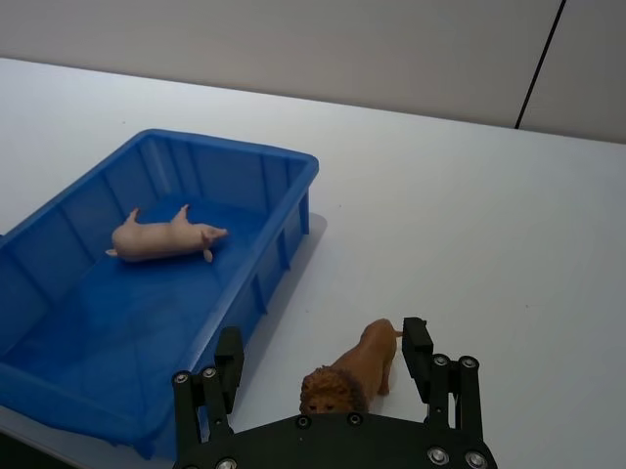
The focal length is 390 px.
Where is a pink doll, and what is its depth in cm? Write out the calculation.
Position in the image: (161, 237)
Edge pixels: (113, 232), (227, 233)
Span in the image = sqrt((227 - 113)^2 + (233 - 232)^2) = 114 px
Real span: about 9.3 cm
Distance = focal length * real span / span in the image = 390 * 9.3 / 114 = 31.8 cm
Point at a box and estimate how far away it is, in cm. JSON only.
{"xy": [236, 149], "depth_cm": 33.8}
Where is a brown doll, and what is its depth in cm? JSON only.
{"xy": [357, 371], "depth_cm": 20.4}
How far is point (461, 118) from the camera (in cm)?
51.4
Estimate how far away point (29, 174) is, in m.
0.454
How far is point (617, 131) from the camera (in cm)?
45.7
